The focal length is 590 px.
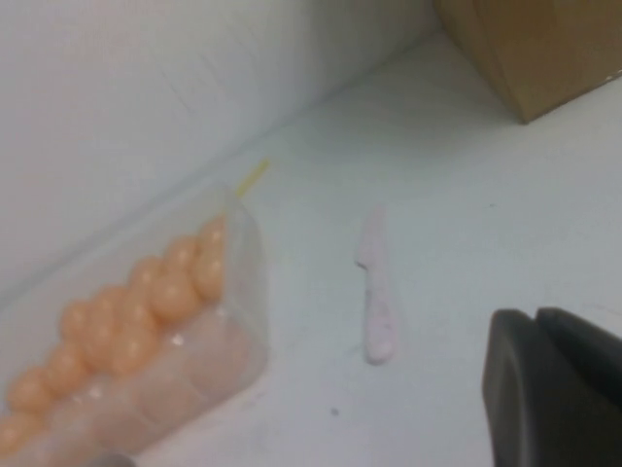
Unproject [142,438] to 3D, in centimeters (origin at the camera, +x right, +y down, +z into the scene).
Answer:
(-11.1, 13.7, 40.8)

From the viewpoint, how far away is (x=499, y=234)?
37.3cm

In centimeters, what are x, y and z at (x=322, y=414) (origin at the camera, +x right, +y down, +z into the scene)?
(1.1, 10.5, 35.3)

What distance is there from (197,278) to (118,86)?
0.290 metres

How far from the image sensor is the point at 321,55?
65.4 centimetres

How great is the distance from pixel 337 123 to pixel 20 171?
1.223 ft

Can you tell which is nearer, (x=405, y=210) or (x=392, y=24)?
(x=405, y=210)

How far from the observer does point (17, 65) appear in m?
0.626

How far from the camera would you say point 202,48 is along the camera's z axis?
64.0cm

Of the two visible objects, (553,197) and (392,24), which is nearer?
(553,197)

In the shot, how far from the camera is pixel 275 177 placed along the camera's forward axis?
1.990 feet

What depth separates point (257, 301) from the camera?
0.448 metres

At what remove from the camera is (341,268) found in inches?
17.40

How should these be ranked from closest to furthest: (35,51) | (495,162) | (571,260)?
(571,260) → (495,162) → (35,51)

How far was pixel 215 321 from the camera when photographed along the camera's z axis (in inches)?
15.33

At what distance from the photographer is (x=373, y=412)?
1.087ft

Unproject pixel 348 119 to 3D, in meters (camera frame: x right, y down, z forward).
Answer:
(0.047, -0.125, 0.606)

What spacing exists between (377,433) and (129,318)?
0.245 m

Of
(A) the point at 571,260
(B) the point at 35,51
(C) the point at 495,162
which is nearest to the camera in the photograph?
(A) the point at 571,260

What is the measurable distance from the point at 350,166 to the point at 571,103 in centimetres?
19.1

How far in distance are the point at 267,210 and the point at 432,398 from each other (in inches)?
11.70

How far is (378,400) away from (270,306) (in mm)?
146
